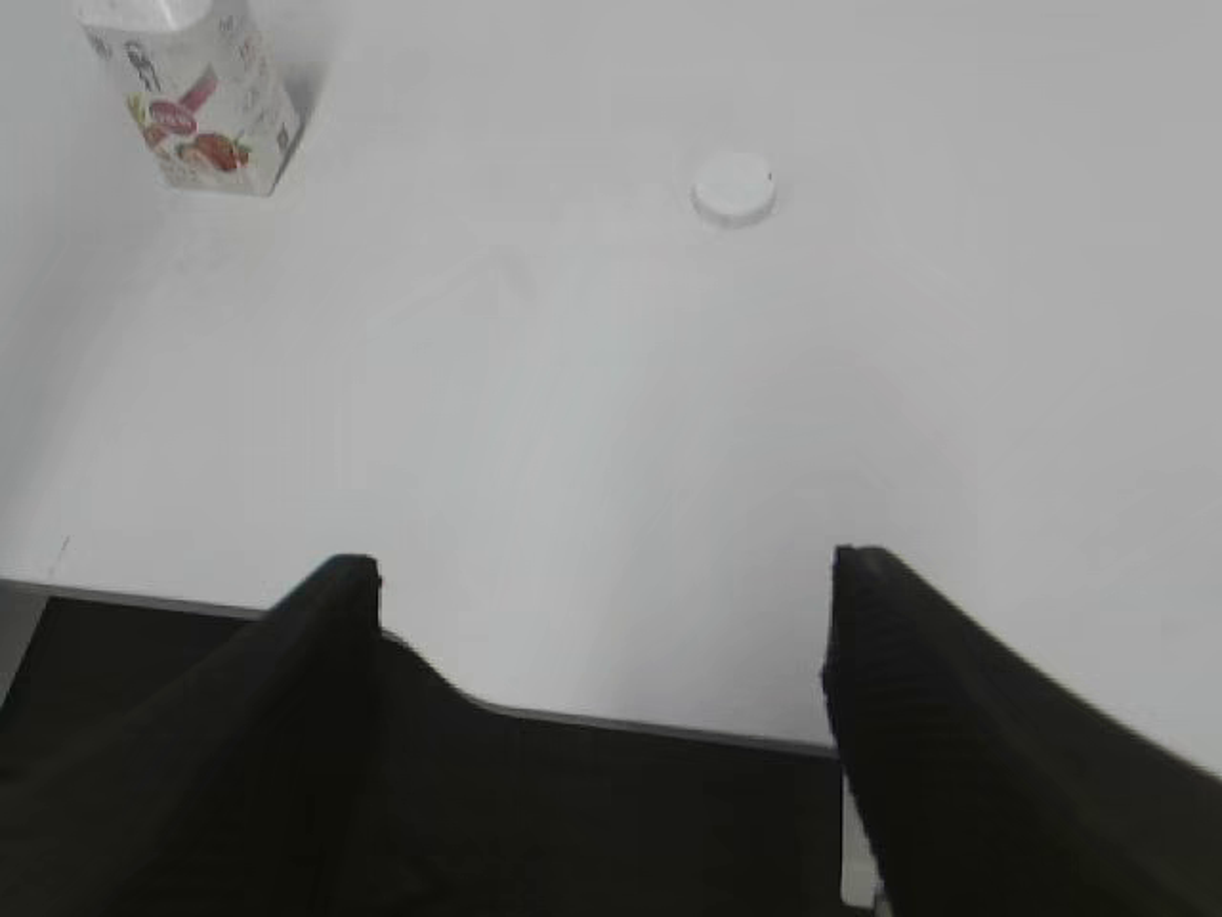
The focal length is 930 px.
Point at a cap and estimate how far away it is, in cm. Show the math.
Position in the image: (734, 191)
Edge pixels: (690, 191), (776, 191)
Size in the image = 776 - 690 = 86 px
Actual size ≈ 4.0 cm
Depth = focal length * actual size / size in the image = 930 * 4.0 / 86 = 43.3 cm
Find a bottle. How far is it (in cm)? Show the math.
Position in the image: (193, 83)
Edge pixels: (131, 116), (268, 52)
Size in the image = sqrt((268 - 131)^2 + (116 - 52)^2) = 151 px
Actual size ≈ 6.7 cm
Depth = focal length * actual size / size in the image = 930 * 6.7 / 151 = 41.3 cm
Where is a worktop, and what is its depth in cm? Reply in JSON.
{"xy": [571, 381], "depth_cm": 40.5}
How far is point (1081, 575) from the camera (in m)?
0.354
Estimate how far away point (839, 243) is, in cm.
43.7
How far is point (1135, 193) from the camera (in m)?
0.445
